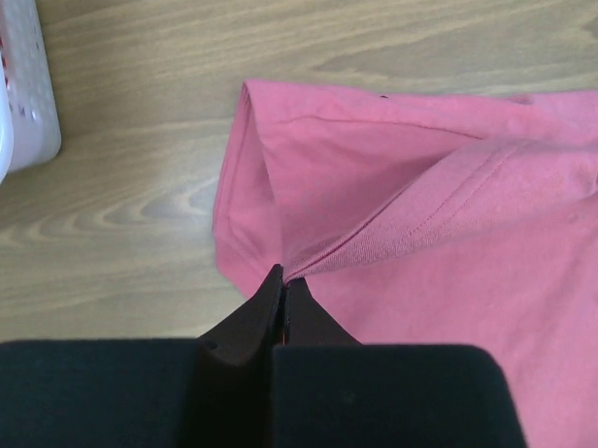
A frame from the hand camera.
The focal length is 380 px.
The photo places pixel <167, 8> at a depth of 26 cm.
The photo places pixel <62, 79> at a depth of 27 cm.
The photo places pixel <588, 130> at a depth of 25 cm.
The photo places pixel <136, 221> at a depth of 27 cm.
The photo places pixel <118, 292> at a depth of 28 cm.
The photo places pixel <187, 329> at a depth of 28 cm.
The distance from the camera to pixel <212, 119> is 27 cm.
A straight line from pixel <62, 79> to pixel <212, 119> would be 11 cm long.
